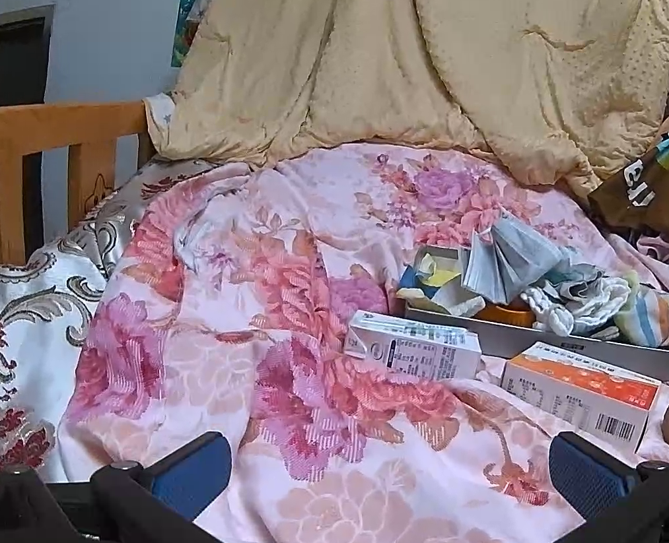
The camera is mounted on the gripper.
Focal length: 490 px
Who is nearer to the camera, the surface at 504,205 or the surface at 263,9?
the surface at 504,205
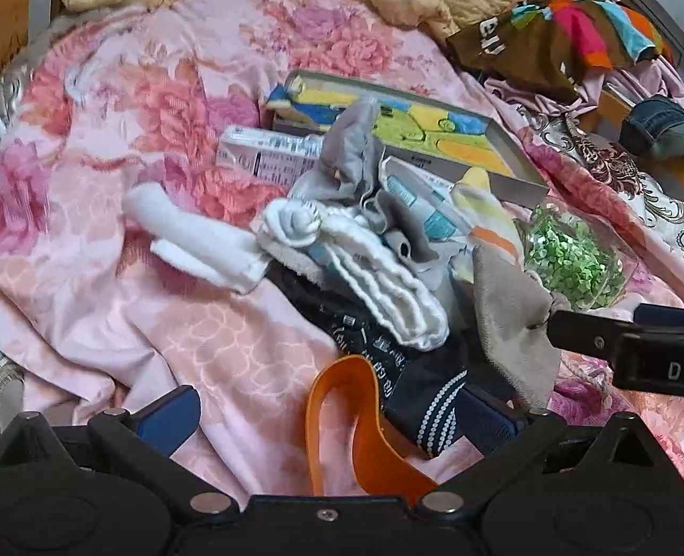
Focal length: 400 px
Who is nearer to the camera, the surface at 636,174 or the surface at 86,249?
the surface at 86,249
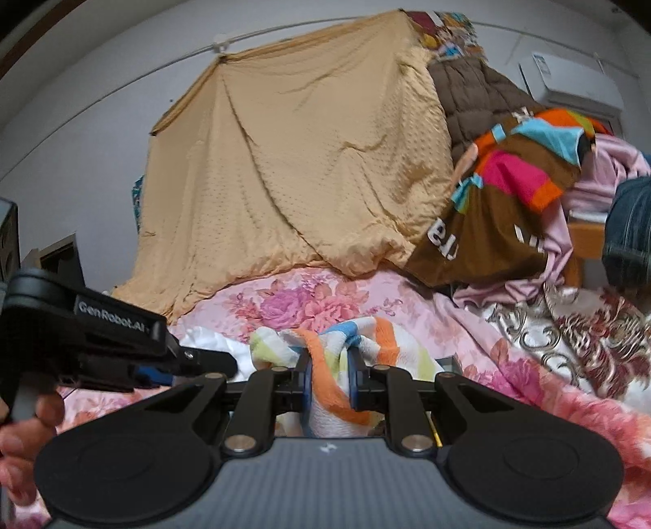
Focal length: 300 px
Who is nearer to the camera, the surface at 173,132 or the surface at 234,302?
the surface at 234,302
